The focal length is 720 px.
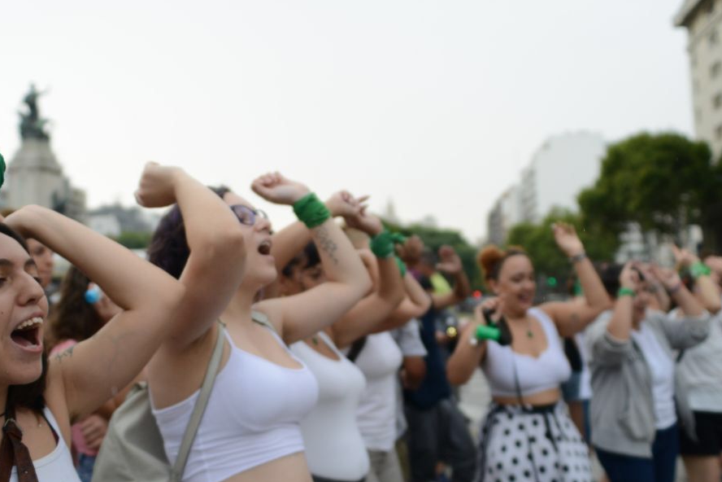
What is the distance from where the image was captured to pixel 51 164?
3302 centimetres

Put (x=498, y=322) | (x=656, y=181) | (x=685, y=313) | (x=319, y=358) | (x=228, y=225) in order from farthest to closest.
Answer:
(x=656, y=181) → (x=685, y=313) → (x=498, y=322) → (x=319, y=358) → (x=228, y=225)

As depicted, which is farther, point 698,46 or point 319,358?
point 698,46

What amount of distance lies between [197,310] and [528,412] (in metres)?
2.49

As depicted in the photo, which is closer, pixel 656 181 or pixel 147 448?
pixel 147 448

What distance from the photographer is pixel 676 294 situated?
496 cm

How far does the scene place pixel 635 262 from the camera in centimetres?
487

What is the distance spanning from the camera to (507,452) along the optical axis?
4023 mm

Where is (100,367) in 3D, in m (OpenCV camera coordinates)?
(-0.75, 0.36, 2.02)

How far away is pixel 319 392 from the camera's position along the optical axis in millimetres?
3096

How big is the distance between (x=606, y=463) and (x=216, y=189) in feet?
10.2

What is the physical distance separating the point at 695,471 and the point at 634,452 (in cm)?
105

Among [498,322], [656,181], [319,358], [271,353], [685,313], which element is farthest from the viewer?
[656,181]

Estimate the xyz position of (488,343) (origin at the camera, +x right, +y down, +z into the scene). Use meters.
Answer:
(0.74, 0.60, 4.17)

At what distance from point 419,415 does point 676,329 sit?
6.72 feet

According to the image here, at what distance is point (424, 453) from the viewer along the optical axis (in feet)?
19.1

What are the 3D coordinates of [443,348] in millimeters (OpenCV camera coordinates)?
(767, 999, 6691)

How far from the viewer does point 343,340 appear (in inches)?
154

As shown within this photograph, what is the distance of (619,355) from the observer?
4.54 meters

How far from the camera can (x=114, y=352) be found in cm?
199

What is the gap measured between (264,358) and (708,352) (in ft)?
13.5

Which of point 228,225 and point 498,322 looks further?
point 498,322

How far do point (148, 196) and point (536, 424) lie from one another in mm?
2608
